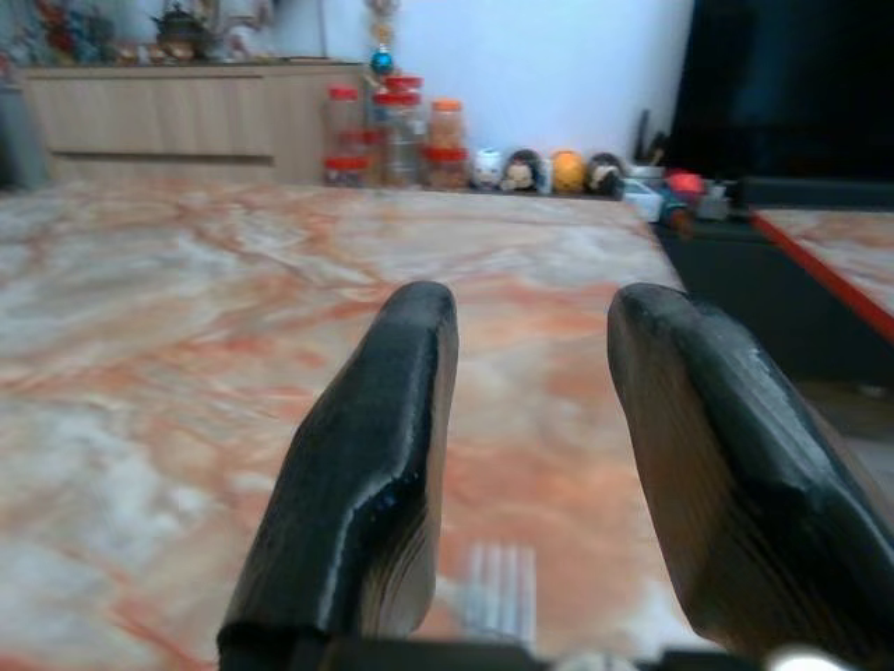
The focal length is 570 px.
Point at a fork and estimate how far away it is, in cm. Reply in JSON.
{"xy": [500, 580], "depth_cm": 21.3}
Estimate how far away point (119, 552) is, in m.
0.228
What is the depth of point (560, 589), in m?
0.210
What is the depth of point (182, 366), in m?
0.364
